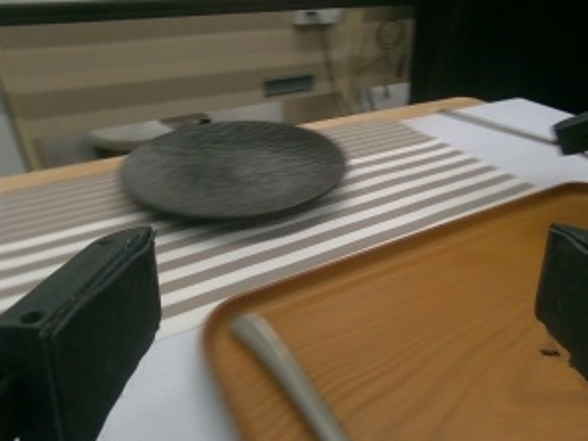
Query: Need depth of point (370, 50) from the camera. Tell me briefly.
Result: About 1692 millimetres.
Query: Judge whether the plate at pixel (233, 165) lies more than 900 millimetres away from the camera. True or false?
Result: false
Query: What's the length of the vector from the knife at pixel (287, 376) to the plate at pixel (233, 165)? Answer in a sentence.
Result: I'd say 256 millimetres.
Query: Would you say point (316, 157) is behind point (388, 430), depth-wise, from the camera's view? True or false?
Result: true
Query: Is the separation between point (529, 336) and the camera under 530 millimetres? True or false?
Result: true
